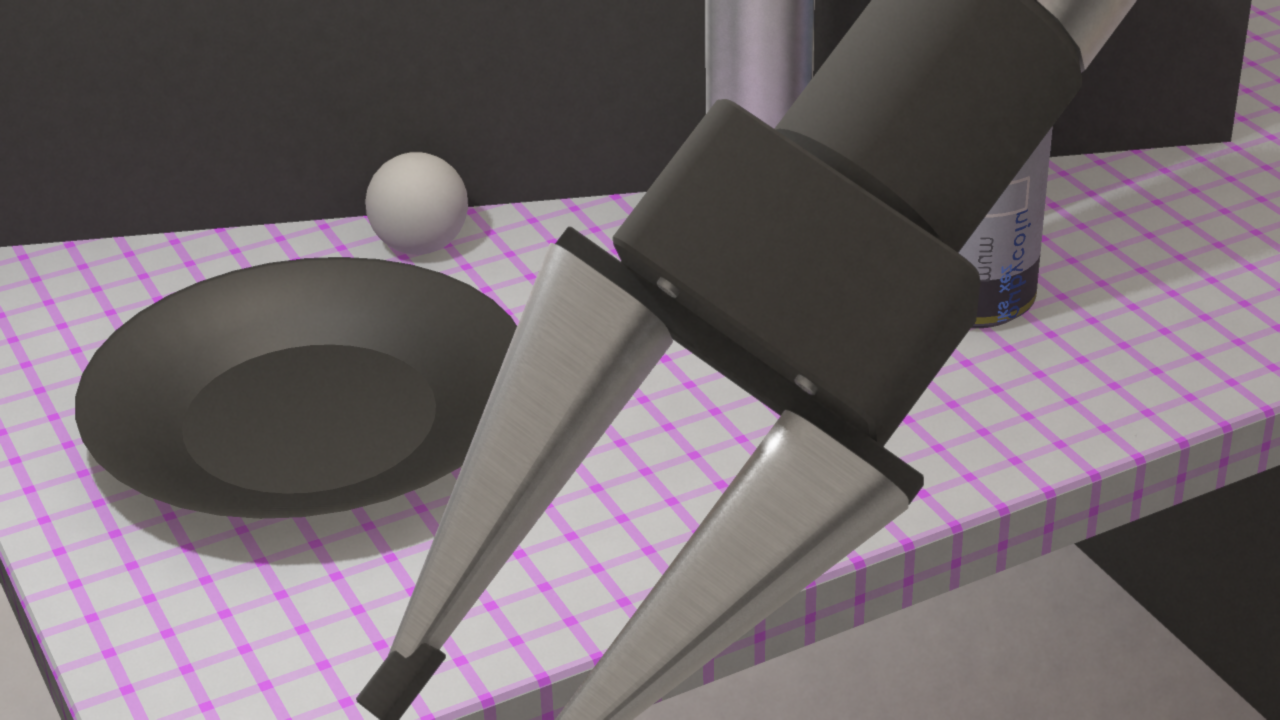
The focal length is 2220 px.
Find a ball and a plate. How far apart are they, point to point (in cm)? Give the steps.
Ball: pixel (416, 203), depth ≈ 91.4 cm
Plate: pixel (295, 387), depth ≈ 85.7 cm
Offset across the image ≈ 8.5 cm
Depth offset = 91.4 - 85.7 = 5.7 cm
Straight-line distance = sqrt(offset across the image^2 + depth offset^2) = sqrt(8.5^2 + 5.7^2) = 10.2 cm
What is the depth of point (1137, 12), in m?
0.963
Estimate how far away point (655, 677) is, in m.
0.434
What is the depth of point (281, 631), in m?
0.747
